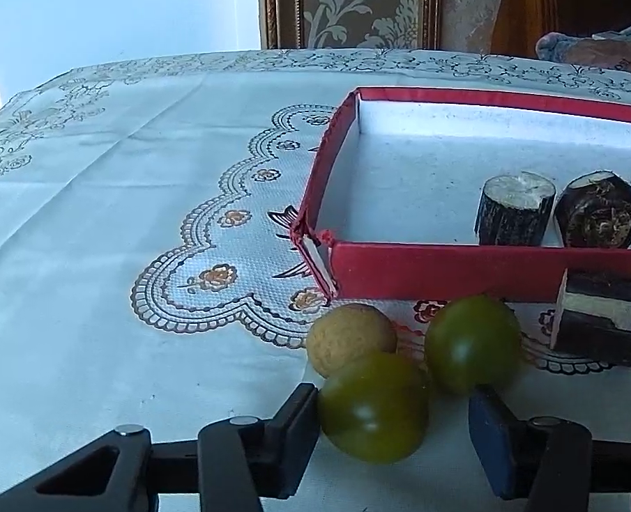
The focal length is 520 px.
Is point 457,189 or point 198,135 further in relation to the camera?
point 198,135

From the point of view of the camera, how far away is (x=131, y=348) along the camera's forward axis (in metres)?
0.20

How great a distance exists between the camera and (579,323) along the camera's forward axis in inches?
6.50

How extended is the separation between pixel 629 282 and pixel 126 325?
20.1 cm

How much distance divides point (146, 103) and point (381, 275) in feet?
1.22

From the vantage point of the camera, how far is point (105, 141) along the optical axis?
0.40 m

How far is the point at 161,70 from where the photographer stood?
59.3 cm

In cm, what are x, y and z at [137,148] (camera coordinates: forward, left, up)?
(37.8, 13.8, 8.1)

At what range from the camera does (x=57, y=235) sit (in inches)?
11.07

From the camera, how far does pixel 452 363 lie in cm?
15.8

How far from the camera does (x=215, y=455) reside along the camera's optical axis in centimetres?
8.9

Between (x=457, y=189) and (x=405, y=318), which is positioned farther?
(x=457, y=189)

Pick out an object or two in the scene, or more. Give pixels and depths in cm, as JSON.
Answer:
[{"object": "tan fruit", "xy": [350, 339], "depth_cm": 17.0}, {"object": "red tray", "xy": [540, 274], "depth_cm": 19.0}]

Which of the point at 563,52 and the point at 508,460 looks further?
the point at 563,52

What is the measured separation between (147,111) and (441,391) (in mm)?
395

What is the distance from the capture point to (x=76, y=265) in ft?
0.83

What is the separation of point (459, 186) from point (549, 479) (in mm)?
240

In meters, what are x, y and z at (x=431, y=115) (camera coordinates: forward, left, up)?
(0.349, -0.079, 0.099)
